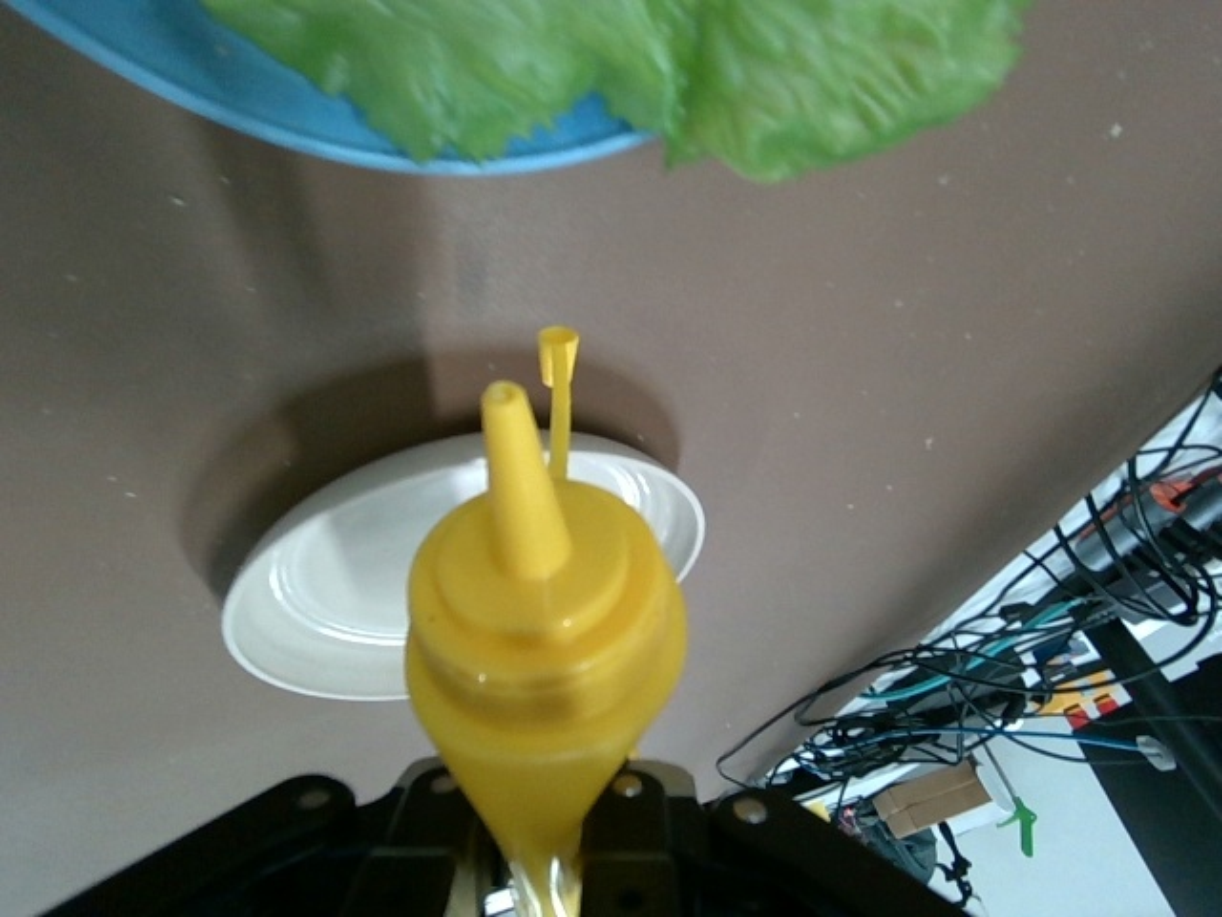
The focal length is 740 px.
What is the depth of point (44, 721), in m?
0.34
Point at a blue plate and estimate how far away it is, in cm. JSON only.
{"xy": [394, 144], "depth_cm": 15.1}
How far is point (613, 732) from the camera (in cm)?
10.5
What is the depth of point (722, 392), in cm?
30.0
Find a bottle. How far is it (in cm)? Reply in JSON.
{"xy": [547, 612], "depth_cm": 9.9}
